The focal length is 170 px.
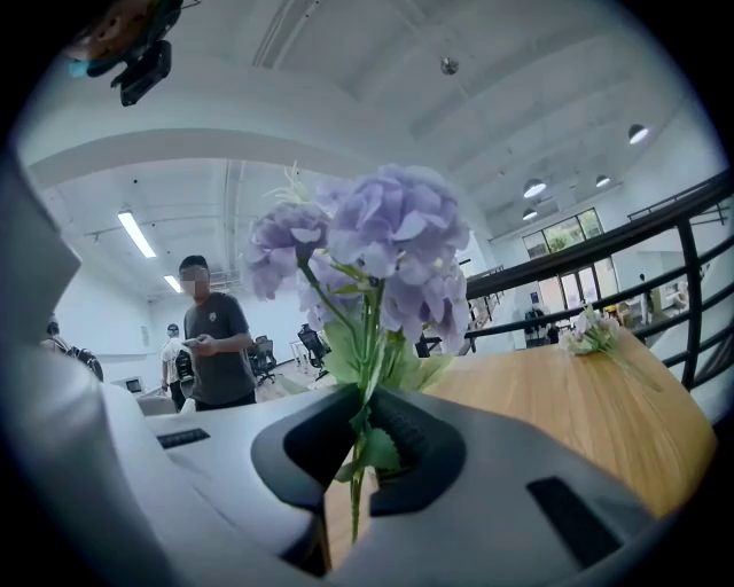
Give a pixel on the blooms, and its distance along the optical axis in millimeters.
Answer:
[377, 248], 77 millimeters

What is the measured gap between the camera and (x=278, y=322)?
16.076ft

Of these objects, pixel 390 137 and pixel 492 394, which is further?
pixel 390 137

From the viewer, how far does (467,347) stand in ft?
5.764

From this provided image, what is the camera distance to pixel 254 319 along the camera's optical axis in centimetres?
446.8

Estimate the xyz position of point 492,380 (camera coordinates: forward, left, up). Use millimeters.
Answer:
(365, -325, -224)

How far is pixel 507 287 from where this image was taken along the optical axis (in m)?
0.583

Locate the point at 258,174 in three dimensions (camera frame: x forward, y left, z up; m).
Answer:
(2.030, 1.599, 1.758)

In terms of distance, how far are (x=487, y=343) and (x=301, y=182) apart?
382.4 centimetres

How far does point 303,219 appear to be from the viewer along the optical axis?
0.279ft

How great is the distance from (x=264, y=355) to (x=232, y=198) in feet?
10.665

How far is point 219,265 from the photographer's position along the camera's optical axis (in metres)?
3.749

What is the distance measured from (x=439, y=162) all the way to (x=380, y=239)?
415.5 cm

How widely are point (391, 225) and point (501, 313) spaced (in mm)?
4310

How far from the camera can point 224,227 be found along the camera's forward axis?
8.598 ft

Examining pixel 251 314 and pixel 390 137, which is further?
pixel 251 314

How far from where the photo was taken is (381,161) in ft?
4.387

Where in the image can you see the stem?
(360,453)

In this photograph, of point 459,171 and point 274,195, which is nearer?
point 274,195
